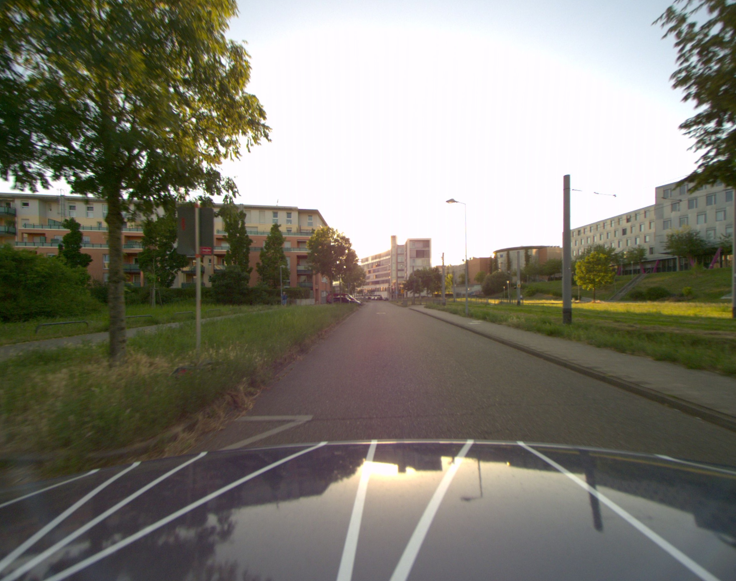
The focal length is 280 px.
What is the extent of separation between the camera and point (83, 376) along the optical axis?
469 cm

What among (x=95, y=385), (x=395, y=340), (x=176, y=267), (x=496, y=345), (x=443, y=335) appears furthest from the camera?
(x=176, y=267)

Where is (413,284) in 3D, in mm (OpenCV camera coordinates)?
(7804, -1070, 48584)

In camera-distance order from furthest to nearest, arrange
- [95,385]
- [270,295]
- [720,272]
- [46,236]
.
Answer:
[720,272]
[46,236]
[270,295]
[95,385]

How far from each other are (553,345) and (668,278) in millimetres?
75046

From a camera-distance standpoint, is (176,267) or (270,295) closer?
(270,295)

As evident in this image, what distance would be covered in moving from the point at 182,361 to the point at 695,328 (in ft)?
54.2

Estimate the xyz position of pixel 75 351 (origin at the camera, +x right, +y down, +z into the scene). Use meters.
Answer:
(-6.84, 1.44, 6.78)

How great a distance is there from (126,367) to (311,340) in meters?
4.90

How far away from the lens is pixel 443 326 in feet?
48.0

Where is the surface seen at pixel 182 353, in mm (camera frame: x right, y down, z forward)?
(-4219, 1437, 6547)

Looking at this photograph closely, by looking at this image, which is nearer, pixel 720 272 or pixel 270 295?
pixel 270 295

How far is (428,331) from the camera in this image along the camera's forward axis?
12481 millimetres

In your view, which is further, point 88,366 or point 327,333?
point 327,333

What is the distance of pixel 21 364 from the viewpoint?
5706 mm

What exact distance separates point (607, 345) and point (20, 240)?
7035 cm

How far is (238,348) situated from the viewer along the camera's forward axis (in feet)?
25.3

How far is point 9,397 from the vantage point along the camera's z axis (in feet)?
12.6

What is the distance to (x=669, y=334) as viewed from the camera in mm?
8614

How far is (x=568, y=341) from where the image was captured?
28.4 ft

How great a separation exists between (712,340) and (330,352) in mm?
10967

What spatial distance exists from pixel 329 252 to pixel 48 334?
20.2 meters

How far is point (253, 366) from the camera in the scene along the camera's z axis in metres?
5.41
